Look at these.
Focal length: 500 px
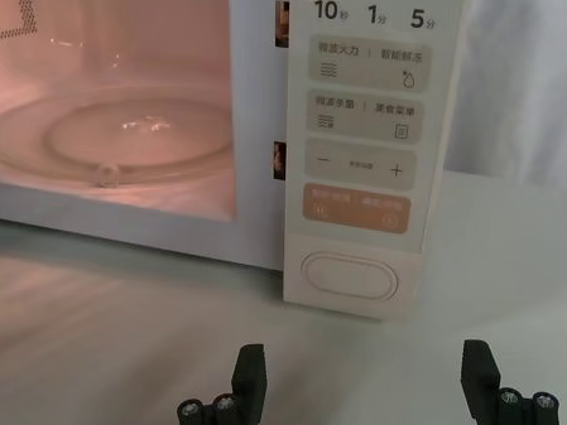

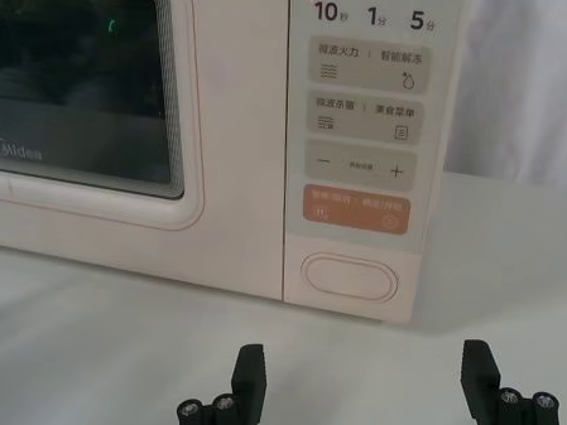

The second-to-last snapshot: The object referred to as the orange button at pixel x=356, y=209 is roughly 5.9 centimetres long.
